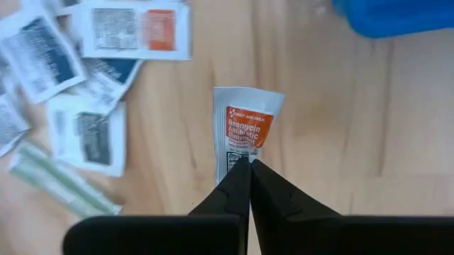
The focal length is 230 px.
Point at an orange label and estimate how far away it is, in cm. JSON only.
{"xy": [248, 123], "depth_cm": 10.7}
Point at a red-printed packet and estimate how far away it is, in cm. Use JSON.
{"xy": [246, 106], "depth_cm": 10.6}
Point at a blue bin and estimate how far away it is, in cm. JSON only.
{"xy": [380, 18], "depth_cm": 10.7}
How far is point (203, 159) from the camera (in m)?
0.15
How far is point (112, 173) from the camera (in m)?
0.16
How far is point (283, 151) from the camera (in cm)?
14.4
